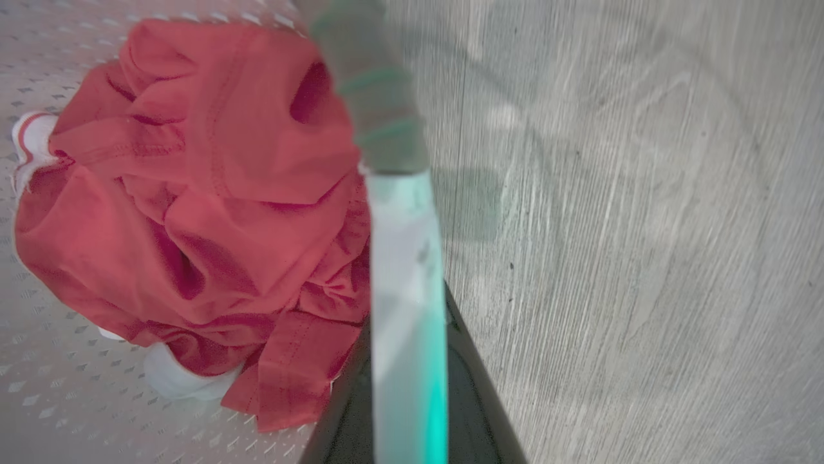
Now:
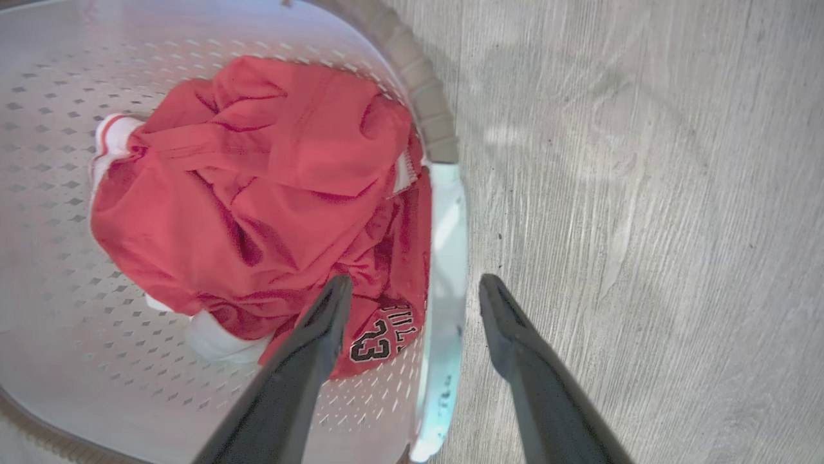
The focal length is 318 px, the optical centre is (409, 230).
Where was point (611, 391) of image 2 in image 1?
[631, 436]
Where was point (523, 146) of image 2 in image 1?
[544, 159]
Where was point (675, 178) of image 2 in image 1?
[730, 202]
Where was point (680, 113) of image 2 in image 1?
[743, 122]
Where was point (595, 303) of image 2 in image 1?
[621, 343]
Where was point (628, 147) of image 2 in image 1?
[676, 163]
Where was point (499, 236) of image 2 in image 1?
[511, 265]
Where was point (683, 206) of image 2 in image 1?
[736, 236]
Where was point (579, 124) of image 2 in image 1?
[615, 133]
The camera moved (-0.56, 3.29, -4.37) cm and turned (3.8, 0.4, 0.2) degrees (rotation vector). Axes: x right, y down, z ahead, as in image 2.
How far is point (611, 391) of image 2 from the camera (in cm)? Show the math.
Match in image 1: (631, 436)
Lens distortion: too large to triangulate
Depth by eye ≈ 26.8 cm
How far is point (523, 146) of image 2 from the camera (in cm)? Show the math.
Match in image 1: (544, 159)
Lens distortion: small
Without the rotation = (544, 159) rotated by (-3.8, -0.4, -0.2) degrees = (540, 181)
Shift in y = 181 - 146 = 35 px
Pixels from centre = 181 - 230 = -49 px
Depth = (focal length × move down - pixels from centre × move ahead) / shift = (318 × 3.29 - (-49) × (-4.37)) / 35 = (1046.22 - 214.13) / 35 = 832.09 / 35 = 23.8 cm
